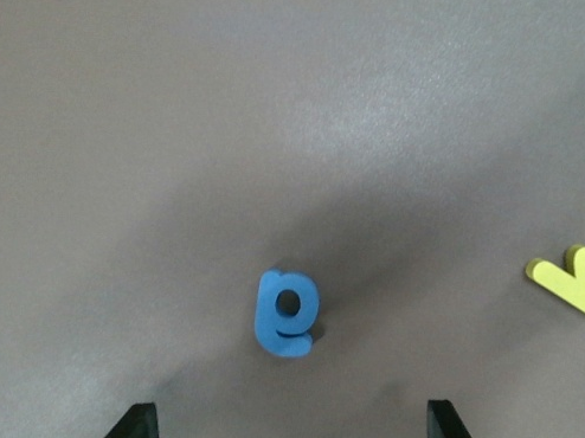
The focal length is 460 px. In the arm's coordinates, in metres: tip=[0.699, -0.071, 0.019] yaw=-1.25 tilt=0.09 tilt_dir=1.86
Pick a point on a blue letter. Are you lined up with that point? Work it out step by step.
Blue letter: pixel (287, 313)
Spot straight below the gripper: (301, 380)
Error right in the picture ≈ -0.004 m
Error up in the picture ≈ 0.029 m
Picture right, in the arm's axes = (cos(yaw), sin(yaw)) = (cos(-1.25), sin(-1.25)) = (0.315, -0.949)
Picture up, in the arm's axes = (-sin(yaw), cos(yaw)) = (0.949, 0.315)
Move = error right × picture right + error up × picture up = -0.004 × (0.315, -0.949) + 0.029 × (0.949, 0.315) = (0.026, 0.013) m
New position = tip + move = (0.699, -0.071) + (0.026, 0.013) = (0.725, -0.058) m
Distance to move = √(0.026² + 0.013²) = 0.029 m
Lined up (within 0.02 m)? 0.029 ≥ 0.02, so no
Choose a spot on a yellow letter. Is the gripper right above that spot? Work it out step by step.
Yellow letter: pixel (583, 281)
Spot straight below the gripper: (301, 380)
Error right in the picture ≈ 0.106 m
Error up in the picture ≈ 0.043 m
Picture right, in the arm's axes = (cos(yaw), sin(yaw)) = (cos(-1.25), sin(-1.25)) = (0.315, -0.949)
Picture up, in the arm's axes = (-sin(yaw), cos(yaw)) = (0.949, 0.315)
Move = error right × picture right + error up × picture up = 0.106 × (0.315, -0.949) + 0.043 × (0.949, 0.315) = (0.074, -0.087) m
New position = tip + move = (0.699, -0.071) + (0.074, -0.087) = (0.773, -0.158) m
Distance to move = √(0.074² + (-0.087)²) = 0.114 m
Lined up (within 0.02 m)? 0.114 ≥ 0.02, so no
